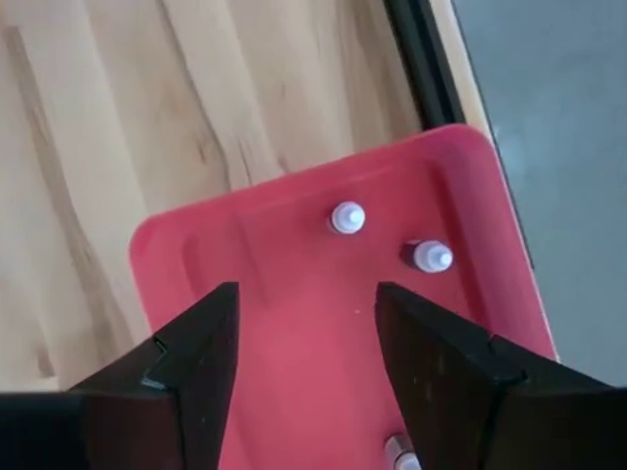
Of the pink tray near 251,248 and the spot at 593,230, the one sitting further away is the spot at 593,230.
In this image, the depth of the spot at 350,116 is roughly 28 centimeters.
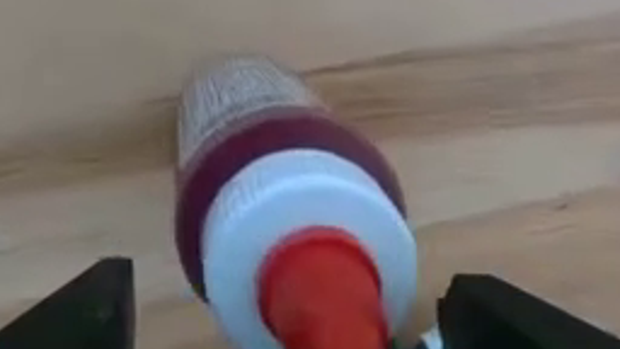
Of the spot at 471,248 and the spot at 342,294, the one sitting further away is the spot at 471,248.
In this image, the depth of the spot at 587,124 is roughly 20 centimeters.
